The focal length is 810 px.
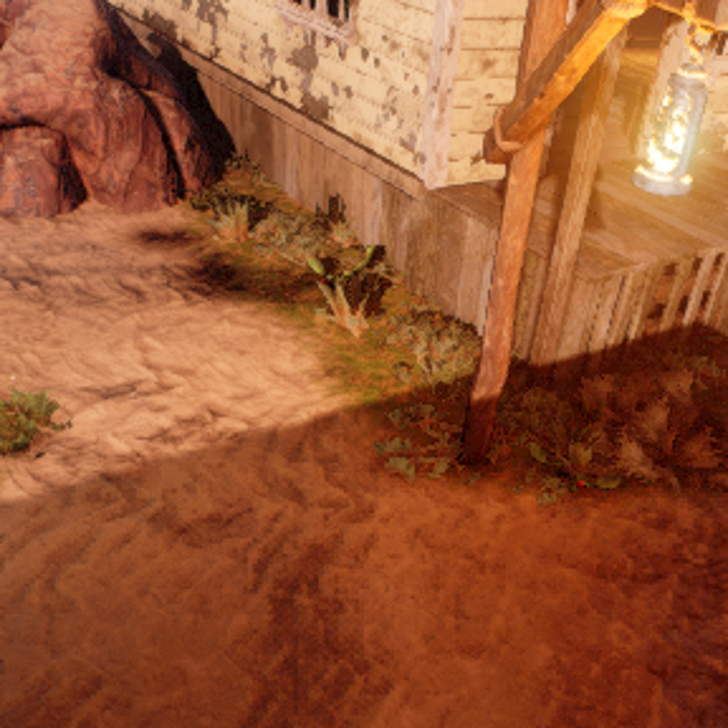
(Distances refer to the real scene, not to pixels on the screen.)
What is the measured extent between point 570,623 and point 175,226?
6215 millimetres

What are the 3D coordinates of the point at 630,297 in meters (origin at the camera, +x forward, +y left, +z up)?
(6.46, -2.14, 0.50)

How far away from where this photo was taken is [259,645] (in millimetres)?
4076

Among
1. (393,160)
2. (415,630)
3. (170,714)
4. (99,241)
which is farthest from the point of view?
(99,241)

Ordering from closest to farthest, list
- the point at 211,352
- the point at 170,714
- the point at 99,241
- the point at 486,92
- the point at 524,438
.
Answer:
the point at 170,714, the point at 524,438, the point at 211,352, the point at 486,92, the point at 99,241

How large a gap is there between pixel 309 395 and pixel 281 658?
254 cm

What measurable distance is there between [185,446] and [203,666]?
75.5 inches

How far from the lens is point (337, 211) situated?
8980mm

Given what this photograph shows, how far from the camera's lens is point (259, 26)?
9472 mm

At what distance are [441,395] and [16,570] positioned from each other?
10.6ft

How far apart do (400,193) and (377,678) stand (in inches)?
203

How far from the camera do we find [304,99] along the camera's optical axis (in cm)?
896

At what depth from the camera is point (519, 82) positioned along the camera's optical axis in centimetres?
444

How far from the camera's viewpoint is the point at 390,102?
7.65 meters

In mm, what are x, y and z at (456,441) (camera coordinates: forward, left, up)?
(5728, -675, -577)

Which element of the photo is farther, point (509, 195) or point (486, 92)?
point (486, 92)

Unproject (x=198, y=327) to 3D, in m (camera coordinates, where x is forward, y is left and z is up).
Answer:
(7.02, 1.34, 0.24)

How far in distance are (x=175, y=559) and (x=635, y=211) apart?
504cm

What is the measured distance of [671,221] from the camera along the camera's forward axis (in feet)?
23.5

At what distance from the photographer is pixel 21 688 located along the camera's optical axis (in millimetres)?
3780

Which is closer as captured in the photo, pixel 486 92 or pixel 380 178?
pixel 486 92

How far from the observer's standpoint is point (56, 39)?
352 inches

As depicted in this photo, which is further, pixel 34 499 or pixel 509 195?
pixel 34 499
